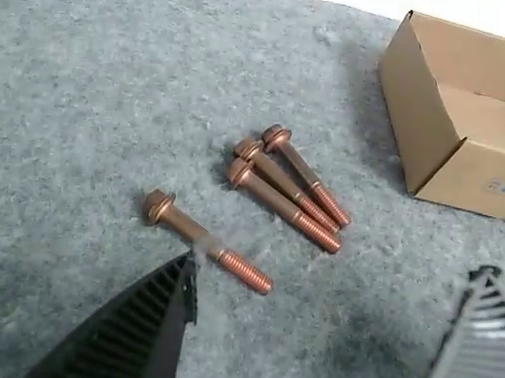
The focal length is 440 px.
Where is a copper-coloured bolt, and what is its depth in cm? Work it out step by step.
Position in the image: (159, 207)
Edges: (145, 199), (261, 271)
Size in the image = sqrt((261 - 145)**2 + (271 - 199)**2) = 137 px
Physical size ~ 6.9 cm
Distance = focal length * physical size / size in the image = 440 * 6.9 / 137 = 22.2 cm
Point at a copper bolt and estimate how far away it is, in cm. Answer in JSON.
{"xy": [276, 137], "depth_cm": 27.5}
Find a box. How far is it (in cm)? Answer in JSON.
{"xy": [462, 86], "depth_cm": 39.2}
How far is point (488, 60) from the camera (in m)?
0.371
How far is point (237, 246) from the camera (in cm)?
23.2
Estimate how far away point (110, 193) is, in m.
0.234
